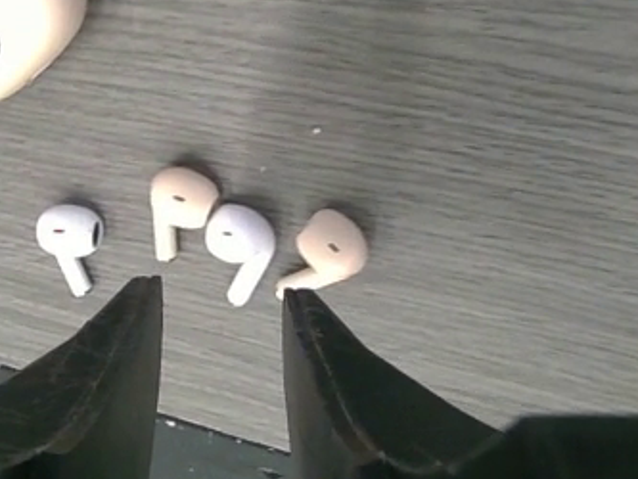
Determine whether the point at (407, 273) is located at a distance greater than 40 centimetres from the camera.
no
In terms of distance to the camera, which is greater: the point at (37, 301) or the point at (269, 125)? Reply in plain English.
Out of the point at (37, 301) and the point at (269, 125), the one further from the camera is the point at (37, 301).
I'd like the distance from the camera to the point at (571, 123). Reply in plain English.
Seen from the camera, the point at (571, 123) lies at a depth of 16.9 centimetres.
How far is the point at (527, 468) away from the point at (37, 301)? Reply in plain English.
The point at (527, 468) and the point at (37, 301) are 22.2 centimetres apart.
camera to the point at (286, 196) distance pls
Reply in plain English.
The image puts the point at (286, 196) at a depth of 19.4 centimetres.
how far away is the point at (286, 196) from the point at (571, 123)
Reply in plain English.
The vector from the point at (571, 123) to the point at (286, 196) has a length of 7.0 centimetres.
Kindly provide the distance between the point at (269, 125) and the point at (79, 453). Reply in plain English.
The 3D distance between the point at (269, 125) and the point at (79, 453) comes to 12.8 centimetres.
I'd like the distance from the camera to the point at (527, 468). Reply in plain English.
In this image, the depth of the point at (527, 468) is roughly 3.7 centimetres.
